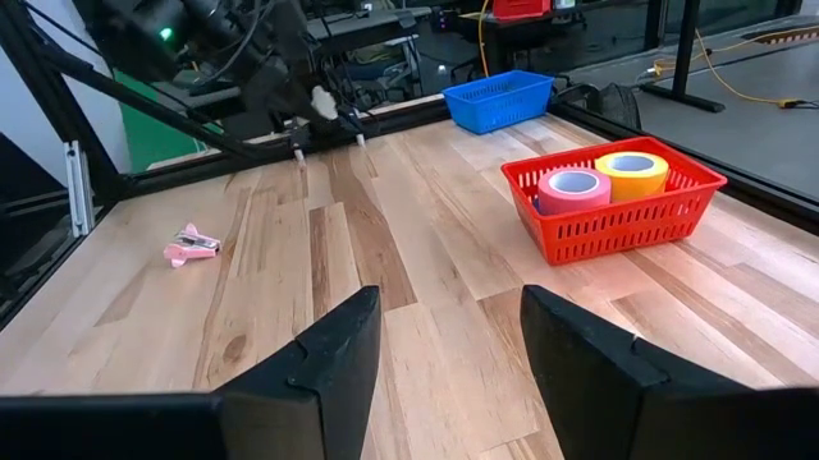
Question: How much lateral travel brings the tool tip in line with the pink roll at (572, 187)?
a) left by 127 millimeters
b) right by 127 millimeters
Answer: b

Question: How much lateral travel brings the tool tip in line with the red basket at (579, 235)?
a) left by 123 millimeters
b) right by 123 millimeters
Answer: b

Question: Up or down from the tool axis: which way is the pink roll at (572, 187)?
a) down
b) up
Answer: a

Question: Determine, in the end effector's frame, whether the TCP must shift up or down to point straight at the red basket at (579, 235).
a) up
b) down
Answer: b

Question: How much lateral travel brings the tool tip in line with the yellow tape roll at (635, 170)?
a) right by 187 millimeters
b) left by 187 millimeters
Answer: a

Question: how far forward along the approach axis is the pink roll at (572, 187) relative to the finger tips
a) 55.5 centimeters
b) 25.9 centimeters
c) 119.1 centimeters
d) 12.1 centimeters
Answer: b

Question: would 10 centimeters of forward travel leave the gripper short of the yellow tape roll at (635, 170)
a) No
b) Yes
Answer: b

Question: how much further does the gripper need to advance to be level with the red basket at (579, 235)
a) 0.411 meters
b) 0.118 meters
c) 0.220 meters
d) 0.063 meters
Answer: c

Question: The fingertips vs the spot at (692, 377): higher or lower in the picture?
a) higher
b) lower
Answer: a

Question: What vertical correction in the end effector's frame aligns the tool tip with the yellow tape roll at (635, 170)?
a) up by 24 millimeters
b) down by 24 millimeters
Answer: b

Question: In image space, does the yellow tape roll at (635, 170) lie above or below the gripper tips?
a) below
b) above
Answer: b

